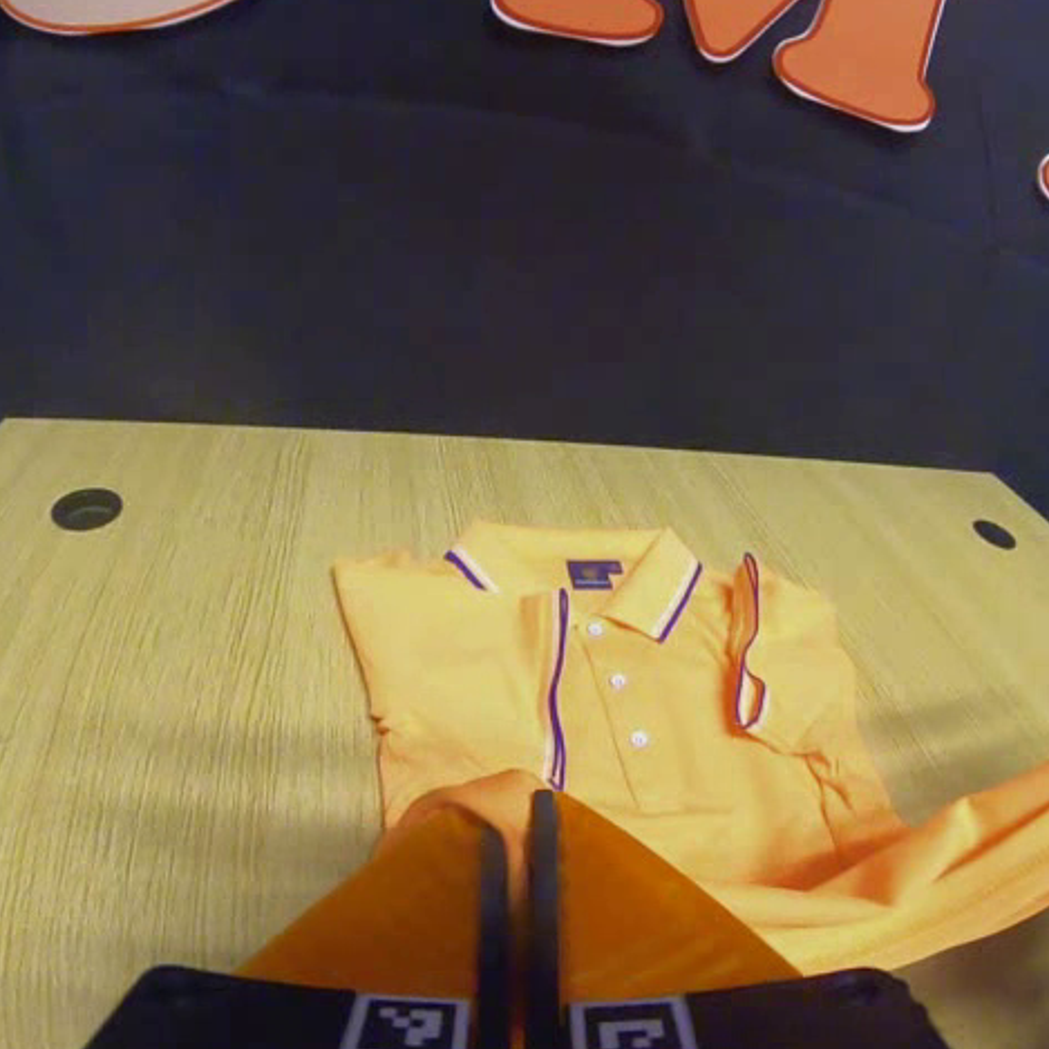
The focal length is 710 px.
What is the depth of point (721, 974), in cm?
7.7
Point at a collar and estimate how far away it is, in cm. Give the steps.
Location: (511, 558)
Edge pixels: (465, 528), (695, 594)
Span in the image = sqrt((695 - 465)**2 + (594 - 528)**2) = 239 px
Physical span ~ 16.1 cm
Distance = focal length * physical span / span in the image = 710 * 16.1 / 239 = 47.8 cm
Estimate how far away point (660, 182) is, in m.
0.468
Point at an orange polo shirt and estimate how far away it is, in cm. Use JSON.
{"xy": [600, 669], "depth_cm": 39.5}
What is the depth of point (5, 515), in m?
0.423
